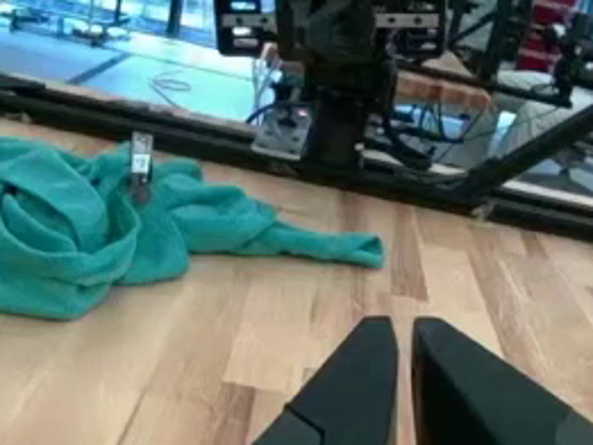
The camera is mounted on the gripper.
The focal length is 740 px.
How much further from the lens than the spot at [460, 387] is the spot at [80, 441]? 0.268 m.
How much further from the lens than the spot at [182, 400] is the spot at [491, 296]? 0.212 m.
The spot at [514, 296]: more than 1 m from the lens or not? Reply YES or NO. NO.
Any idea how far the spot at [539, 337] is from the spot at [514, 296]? 0.067 m.
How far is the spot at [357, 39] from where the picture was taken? 0.568 m.
